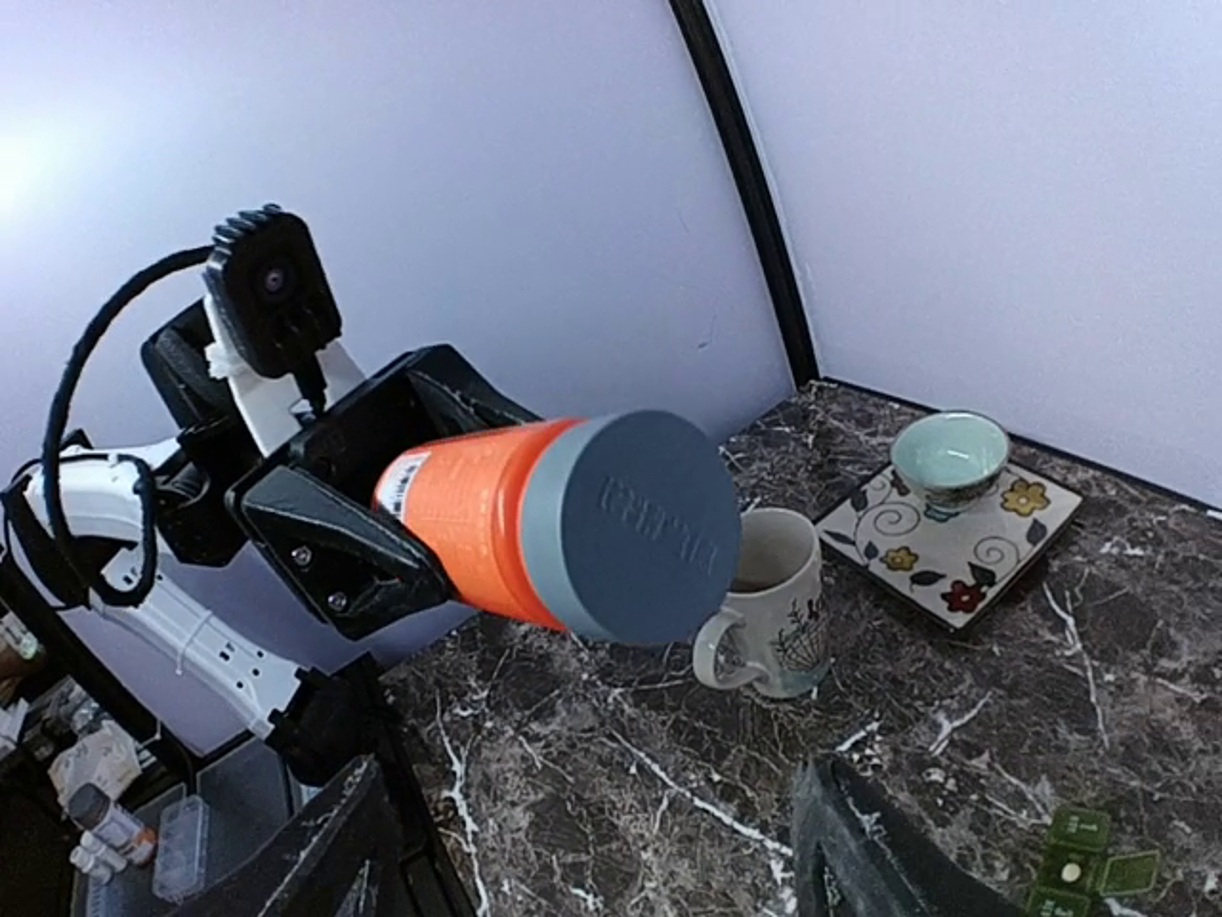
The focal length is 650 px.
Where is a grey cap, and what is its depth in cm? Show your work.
Position in the image: (631, 507)
Opposite edges: (630, 413), (630, 642)
Span in pixels = 642 - 413 = 229 px
Real span: about 4.8 cm
Distance from the camera = focal length * real span / span in pixels = 650 * 4.8 / 229 = 13.6 cm
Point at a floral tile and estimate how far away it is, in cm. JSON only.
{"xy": [948, 562], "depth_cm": 52.6}
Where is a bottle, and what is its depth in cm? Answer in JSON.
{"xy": [100, 816], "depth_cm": 50.7}
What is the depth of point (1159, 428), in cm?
47.1
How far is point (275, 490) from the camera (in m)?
0.19
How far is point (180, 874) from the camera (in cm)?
50.3
